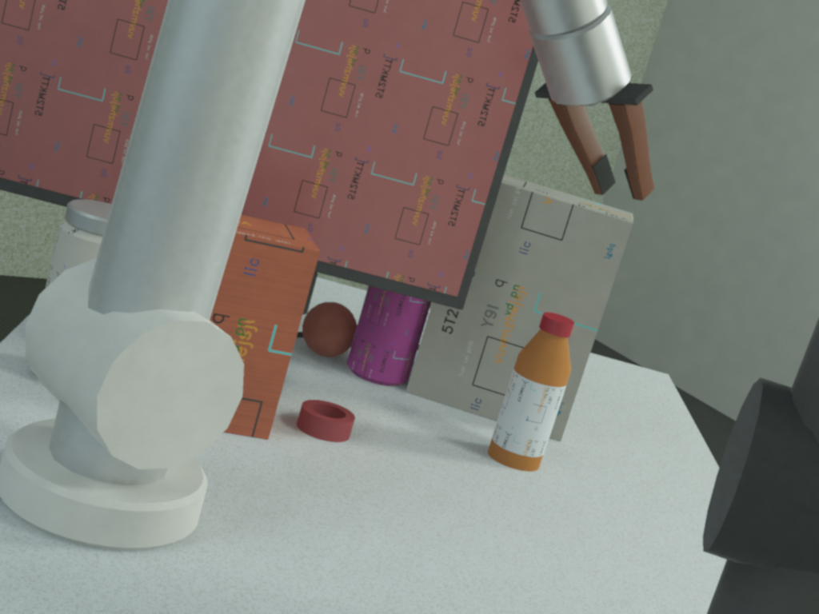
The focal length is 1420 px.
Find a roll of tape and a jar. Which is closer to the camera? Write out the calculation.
Roll of tape: pixel (325, 420), depth: about 123.1 cm
Jar: pixel (387, 336), depth: about 140.6 cm
Compare the depths: 123.1 < 140.6
Closer to the camera: roll of tape
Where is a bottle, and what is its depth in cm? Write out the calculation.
Location: (533, 396)
Edge pixels: (510, 467), (559, 315)
Apparent span = sqrt((559 - 510)^2 + (467 - 315)^2) = 160 px
Physical span: about 14.6 cm
Depth = focal length * physical span / apparent span = 1420 * 14.6 / 160 = 129.6 cm
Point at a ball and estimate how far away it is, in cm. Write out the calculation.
Location: (329, 328)
Edge pixels: (321, 355), (336, 302)
Apparent span = sqrt((336 - 321)^2 + (355 - 302)^2) = 55 px
Physical span: about 5.6 cm
Depth = focal length * physical span / apparent span = 1420 * 5.6 / 55 = 144.6 cm
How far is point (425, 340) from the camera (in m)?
1.411
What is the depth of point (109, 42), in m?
1.271
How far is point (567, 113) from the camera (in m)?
1.171
